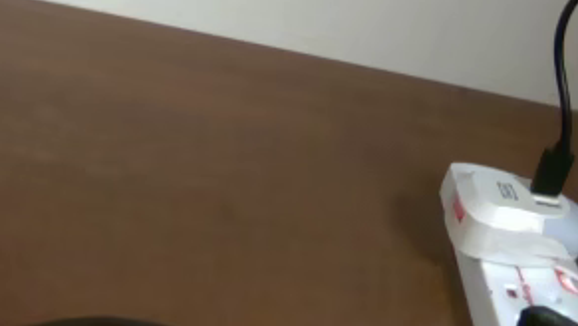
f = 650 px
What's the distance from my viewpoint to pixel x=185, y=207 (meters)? 0.395m
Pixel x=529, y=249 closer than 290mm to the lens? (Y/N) N
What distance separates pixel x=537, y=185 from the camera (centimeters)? 38.5cm
